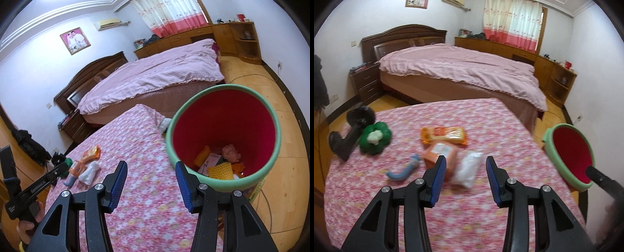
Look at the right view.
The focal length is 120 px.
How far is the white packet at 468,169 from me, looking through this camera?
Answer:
approx. 18.4 cm
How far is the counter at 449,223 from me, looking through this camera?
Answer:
approx. 13.6 cm
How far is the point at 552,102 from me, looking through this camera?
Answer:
approx. 198.2 cm
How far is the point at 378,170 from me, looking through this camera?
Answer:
approx. 17.7 cm
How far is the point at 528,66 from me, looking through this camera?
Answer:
approx. 153.1 cm
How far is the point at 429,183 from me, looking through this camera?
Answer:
approx. 7.5 cm
